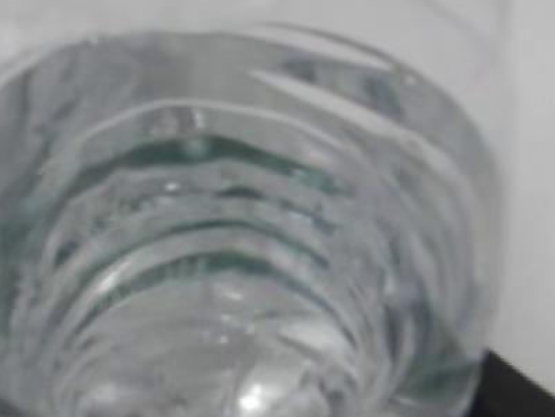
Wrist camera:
lens-to-point at (354, 13) distance (cm) = 33.4
the point at (411, 101)–the point at (456, 32) distance (cm) = 5.7
the point at (407, 74) z-depth (cm) = 28.9
